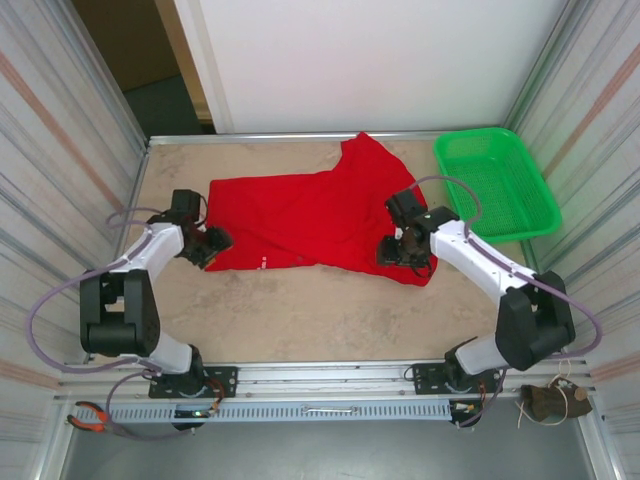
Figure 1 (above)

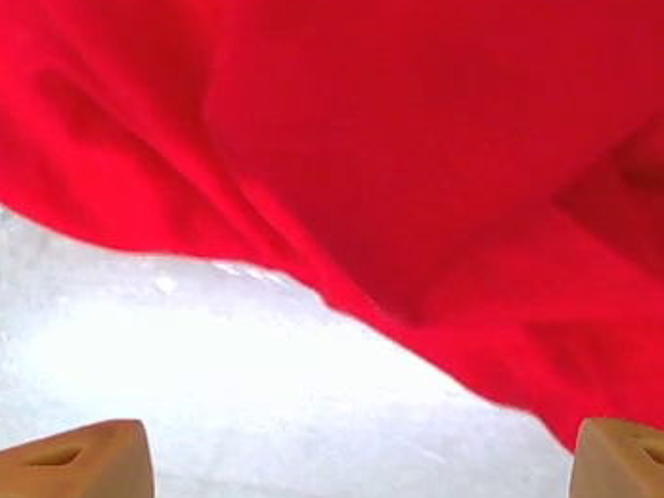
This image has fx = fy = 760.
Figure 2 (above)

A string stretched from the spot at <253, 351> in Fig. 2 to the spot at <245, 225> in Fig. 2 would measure 47 mm.
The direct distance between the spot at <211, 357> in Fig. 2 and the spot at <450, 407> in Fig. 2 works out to 61 mm.
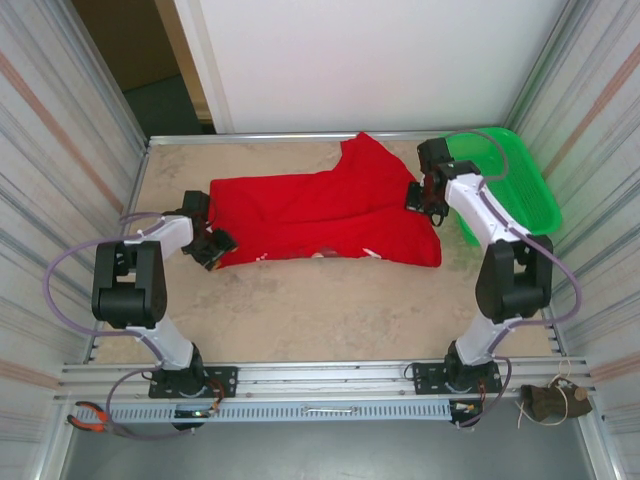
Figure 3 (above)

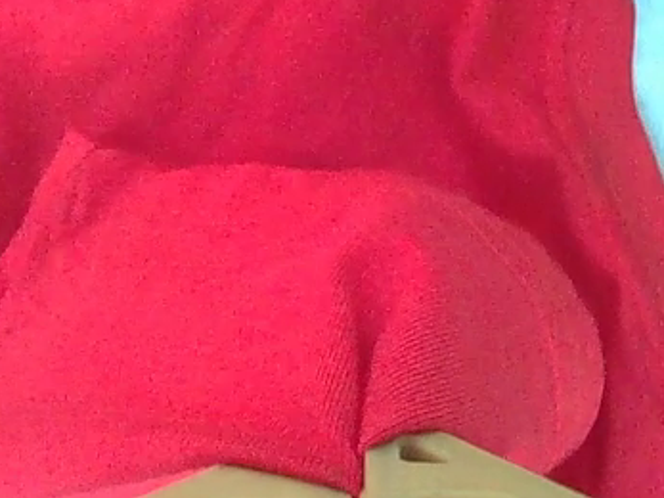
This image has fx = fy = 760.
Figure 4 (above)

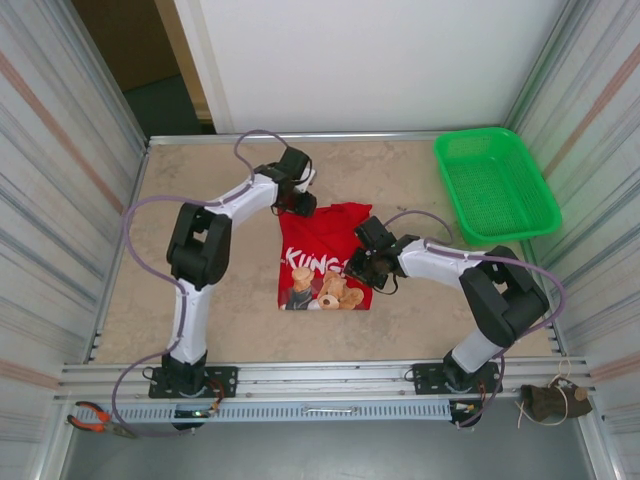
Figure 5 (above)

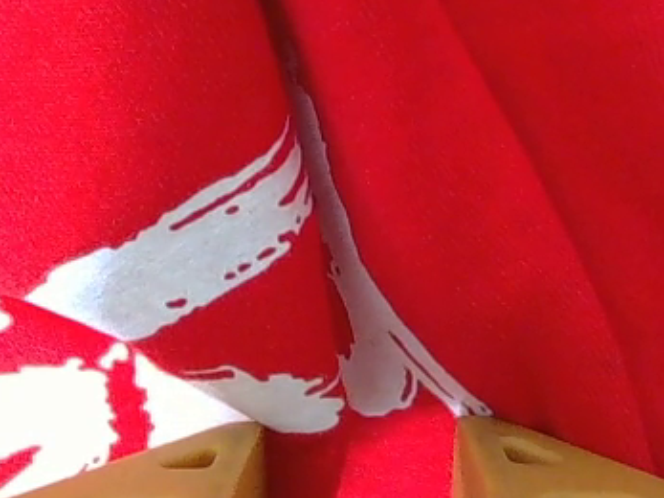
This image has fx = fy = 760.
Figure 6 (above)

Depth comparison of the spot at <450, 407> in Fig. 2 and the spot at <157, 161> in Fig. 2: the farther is the spot at <450, 407> in Fig. 2.
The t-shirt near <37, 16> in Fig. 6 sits 70 mm from the camera.
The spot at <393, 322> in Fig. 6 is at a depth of 91 mm.
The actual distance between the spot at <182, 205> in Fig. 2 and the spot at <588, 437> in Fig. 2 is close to 101 mm.
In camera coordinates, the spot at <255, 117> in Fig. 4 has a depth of 207 mm.
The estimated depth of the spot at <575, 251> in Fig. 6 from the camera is 83 mm.
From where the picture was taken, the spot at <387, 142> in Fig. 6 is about 80 mm away.
